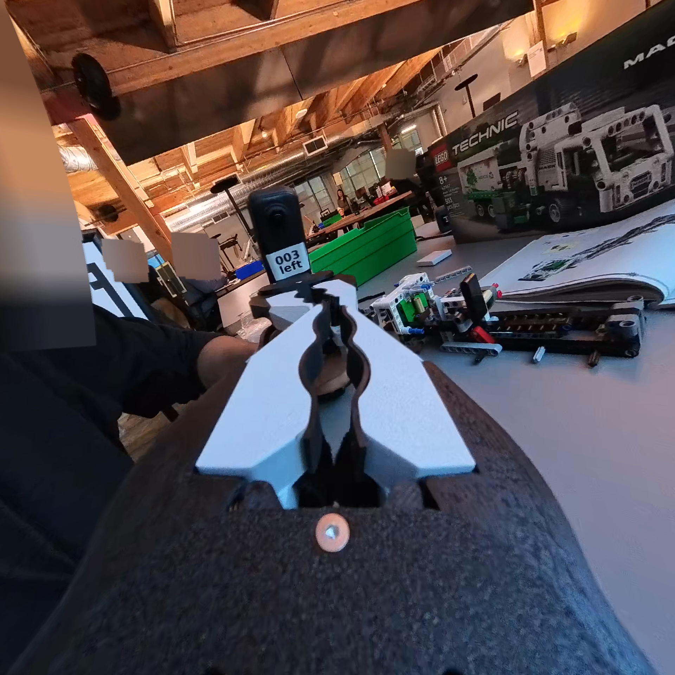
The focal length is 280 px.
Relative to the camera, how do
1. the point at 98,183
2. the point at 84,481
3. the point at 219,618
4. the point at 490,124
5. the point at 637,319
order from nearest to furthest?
the point at 219,618
the point at 637,319
the point at 84,481
the point at 490,124
the point at 98,183

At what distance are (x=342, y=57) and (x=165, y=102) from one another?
2.427m

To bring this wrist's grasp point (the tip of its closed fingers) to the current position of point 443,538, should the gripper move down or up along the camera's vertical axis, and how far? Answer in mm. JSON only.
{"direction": "down", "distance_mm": 50}

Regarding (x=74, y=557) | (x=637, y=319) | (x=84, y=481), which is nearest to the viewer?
(x=637, y=319)

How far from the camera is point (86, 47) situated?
2.823 meters

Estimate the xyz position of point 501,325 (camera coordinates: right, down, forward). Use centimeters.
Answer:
(14.2, -1.1, 24.5)

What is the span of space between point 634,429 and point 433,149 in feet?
1.742

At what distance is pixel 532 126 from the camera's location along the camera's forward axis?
364 millimetres

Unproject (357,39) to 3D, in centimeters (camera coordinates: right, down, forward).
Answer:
(27.4, -411.6, 391.2)

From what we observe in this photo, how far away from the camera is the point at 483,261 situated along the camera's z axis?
1.452 ft

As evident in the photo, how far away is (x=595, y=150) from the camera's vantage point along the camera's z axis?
0.324 meters

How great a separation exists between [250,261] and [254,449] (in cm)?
362.7

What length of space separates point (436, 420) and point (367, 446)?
0.066 ft

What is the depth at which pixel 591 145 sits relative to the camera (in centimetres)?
32.4

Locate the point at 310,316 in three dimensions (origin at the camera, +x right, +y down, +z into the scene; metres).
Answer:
(-0.011, -0.009, 0.121)

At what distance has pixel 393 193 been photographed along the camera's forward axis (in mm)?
4802

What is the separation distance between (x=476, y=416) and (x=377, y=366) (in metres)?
0.032

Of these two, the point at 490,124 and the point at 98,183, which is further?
the point at 98,183

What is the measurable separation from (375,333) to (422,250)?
0.635 metres

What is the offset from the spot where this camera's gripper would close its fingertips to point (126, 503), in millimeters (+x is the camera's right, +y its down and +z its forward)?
(-42, 49, -95)

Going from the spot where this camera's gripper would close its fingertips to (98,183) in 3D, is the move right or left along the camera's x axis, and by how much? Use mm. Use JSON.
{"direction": "left", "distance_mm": 4005}

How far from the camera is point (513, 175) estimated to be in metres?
0.417

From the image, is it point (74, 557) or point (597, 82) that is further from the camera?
point (597, 82)

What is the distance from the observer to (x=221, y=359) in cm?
41.0

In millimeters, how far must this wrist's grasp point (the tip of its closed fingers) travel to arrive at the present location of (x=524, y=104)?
422

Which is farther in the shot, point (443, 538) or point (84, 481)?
point (84, 481)

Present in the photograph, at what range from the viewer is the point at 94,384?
1.054 ft
